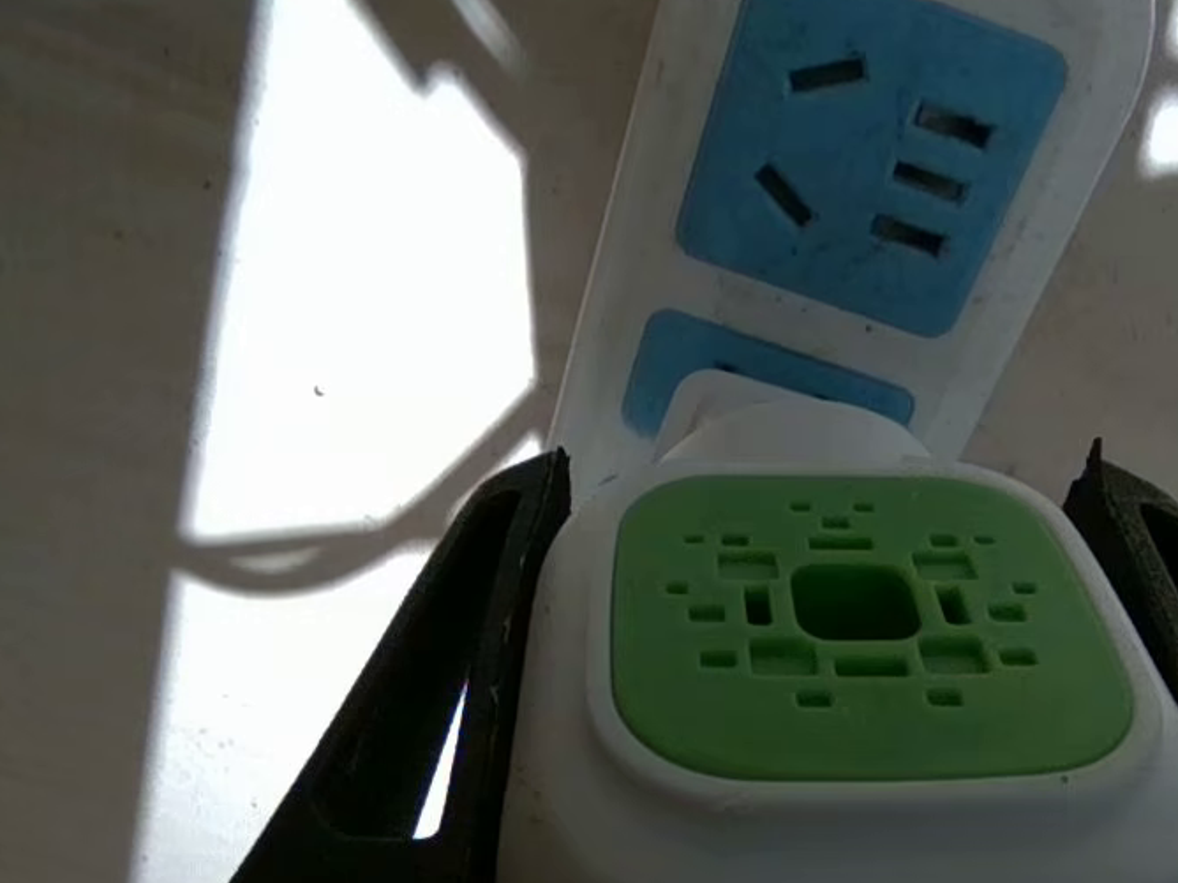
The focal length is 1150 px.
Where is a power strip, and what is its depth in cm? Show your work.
Location: (864, 152)
Endpoints: (629, 136), (1064, 247)
Apparent size = sqrt((1064 - 629)**2 + (247 - 136)**2) = 449 px
Real size ~ 5.4 cm
Depth = focal length * real size / apparent size = 1150 * 5.4 / 449 = 13.8 cm
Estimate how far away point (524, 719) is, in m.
0.08
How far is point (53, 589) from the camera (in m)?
0.24
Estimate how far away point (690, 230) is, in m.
0.14
